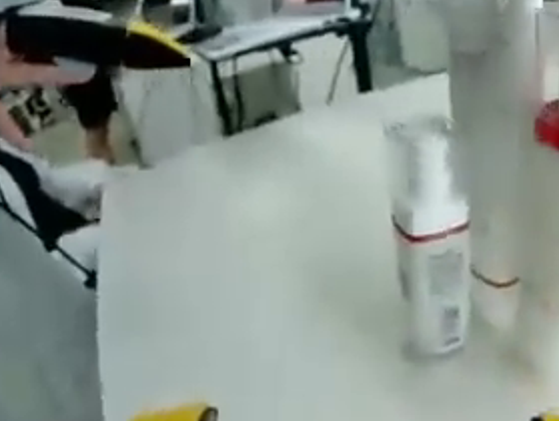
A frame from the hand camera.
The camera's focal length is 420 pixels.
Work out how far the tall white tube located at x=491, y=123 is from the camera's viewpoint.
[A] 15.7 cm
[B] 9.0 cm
A
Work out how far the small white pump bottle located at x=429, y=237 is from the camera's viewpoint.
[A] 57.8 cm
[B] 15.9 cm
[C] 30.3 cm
B
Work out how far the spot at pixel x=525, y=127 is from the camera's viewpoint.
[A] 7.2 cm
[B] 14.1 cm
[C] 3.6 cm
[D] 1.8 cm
B
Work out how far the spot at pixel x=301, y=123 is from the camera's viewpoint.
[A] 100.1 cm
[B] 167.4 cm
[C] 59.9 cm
C
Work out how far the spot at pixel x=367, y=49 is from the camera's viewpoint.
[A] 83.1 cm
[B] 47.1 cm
A
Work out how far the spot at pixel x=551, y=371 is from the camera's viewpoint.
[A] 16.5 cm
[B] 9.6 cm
A
